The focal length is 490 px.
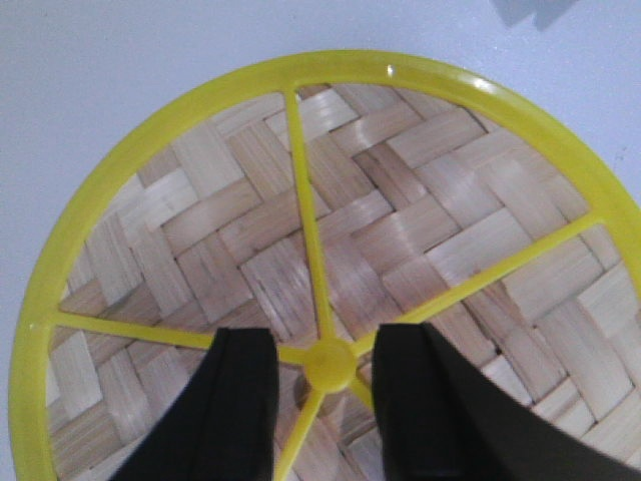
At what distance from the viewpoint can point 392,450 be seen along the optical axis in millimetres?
81

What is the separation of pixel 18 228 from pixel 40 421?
204mm

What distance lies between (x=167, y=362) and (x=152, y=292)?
24mm

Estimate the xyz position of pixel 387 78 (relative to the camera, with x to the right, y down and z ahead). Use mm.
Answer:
(27, -58, 191)

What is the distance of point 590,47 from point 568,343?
238mm

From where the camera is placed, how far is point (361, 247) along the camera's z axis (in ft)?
0.553

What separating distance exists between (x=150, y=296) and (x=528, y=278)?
12.5 cm

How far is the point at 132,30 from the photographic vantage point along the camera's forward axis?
32.8 cm

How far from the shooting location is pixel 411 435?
8.0cm

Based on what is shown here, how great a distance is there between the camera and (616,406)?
15.2 centimetres

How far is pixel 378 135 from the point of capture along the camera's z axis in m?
0.185

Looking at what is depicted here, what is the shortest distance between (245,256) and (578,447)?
0.385 feet

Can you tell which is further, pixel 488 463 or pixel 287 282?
pixel 287 282

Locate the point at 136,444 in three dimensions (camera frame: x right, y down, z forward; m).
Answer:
(-0.054, 0.064, 0.149)

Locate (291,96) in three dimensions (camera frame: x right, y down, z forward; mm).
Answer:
(-9, -50, 185)

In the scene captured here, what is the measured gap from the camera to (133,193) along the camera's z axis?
174 millimetres

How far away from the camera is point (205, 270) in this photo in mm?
166

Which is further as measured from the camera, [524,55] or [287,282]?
[524,55]

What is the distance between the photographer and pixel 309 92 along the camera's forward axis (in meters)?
0.187

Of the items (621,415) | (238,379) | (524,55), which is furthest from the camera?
(524,55)

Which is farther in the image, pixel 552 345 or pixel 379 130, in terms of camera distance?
pixel 379 130

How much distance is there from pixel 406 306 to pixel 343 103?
8.0 centimetres

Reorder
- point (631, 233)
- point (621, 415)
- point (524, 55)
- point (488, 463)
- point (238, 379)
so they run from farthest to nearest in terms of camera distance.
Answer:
1. point (524, 55)
2. point (631, 233)
3. point (621, 415)
4. point (238, 379)
5. point (488, 463)
